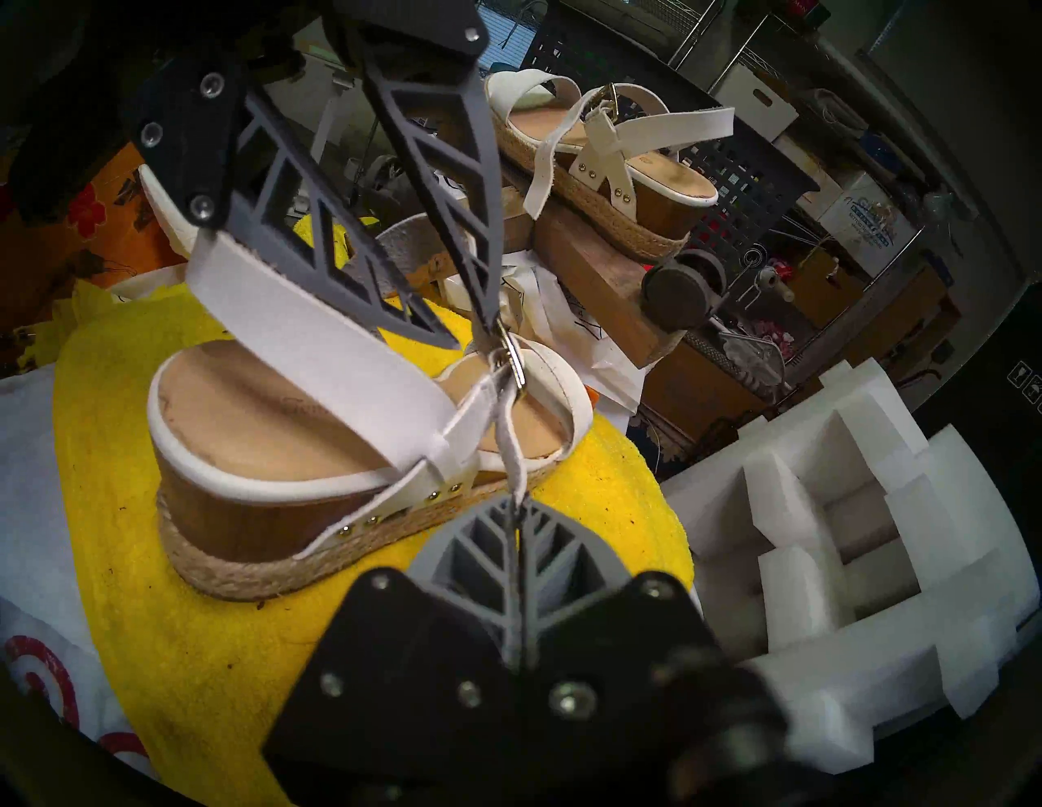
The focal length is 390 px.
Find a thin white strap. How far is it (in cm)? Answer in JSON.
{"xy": [374, 391], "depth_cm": 9.1}
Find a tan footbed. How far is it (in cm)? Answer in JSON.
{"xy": [226, 404], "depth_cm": 8.6}
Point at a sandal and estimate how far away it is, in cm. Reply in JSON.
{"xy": [309, 449], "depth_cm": 9.2}
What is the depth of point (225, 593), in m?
0.11
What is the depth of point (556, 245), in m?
0.31
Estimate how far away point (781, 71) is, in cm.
138.6
